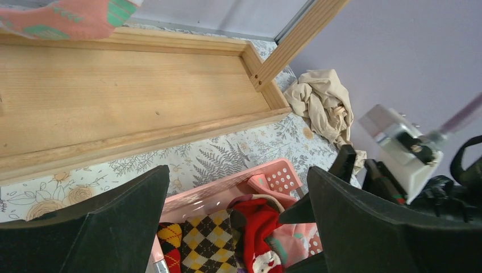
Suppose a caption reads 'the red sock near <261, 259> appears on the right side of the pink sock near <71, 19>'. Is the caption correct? yes
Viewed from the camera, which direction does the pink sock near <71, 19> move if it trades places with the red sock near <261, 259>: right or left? right
